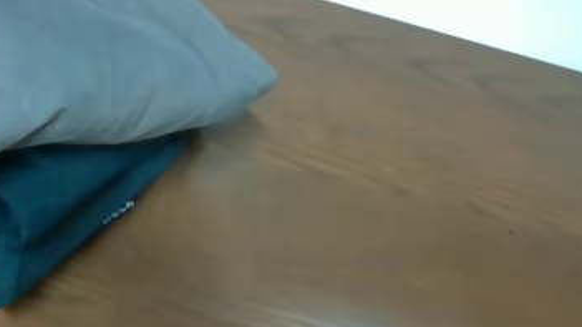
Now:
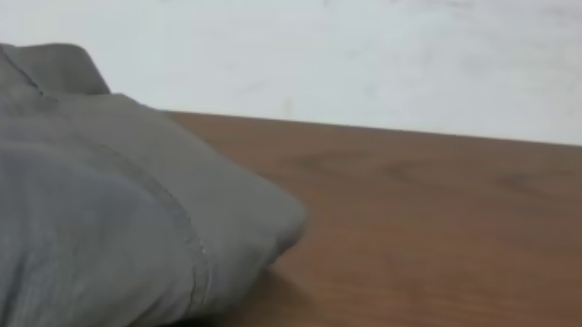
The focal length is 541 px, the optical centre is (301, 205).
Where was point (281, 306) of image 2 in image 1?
[246, 128]
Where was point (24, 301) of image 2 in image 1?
[151, 106]
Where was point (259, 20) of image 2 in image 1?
out of view
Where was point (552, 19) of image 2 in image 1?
out of view
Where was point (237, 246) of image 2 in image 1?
[239, 91]
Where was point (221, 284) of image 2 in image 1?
[228, 110]
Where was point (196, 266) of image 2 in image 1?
[219, 99]
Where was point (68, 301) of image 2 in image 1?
[167, 109]
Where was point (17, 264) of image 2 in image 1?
[150, 89]
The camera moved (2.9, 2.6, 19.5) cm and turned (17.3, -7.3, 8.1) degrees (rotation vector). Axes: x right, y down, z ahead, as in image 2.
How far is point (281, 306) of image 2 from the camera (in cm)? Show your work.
Same point in image 1: (246, 128)
Lens distortion: small
Without the rotation = (246, 128) rotated by (-17.3, 7.3, -8.1) degrees = (317, 296)
Parallax in x = 317 - 281 = 36 px
Pixels from centre = 317 - 301 = 16 px
Depth = (focal length * move right - pixels from centre * move ahead) / parallax = (541 * 2.9 - 16 * 19.5) / 36 = (1568.9 - 312) / 36 = 1256.9 / 36 = 34.9 cm
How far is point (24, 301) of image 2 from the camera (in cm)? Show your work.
Same point in image 1: (151, 106)
Lens distortion: small
Without the rotation = (151, 106) rotated by (-17.3, 7.3, -8.1) degrees = (223, 288)
Parallax in x = 223 - 24 = 199 px
Pixels from centre = 223 - 301 = -78 px
Depth = (focal length * move right - pixels from centre * move ahead) / parallax = (541 * 2.9 - (-78) * 19.5) / 199 = (1568.9 - (-1521)) / 199 = 3089.9 / 199 = 15.5 cm
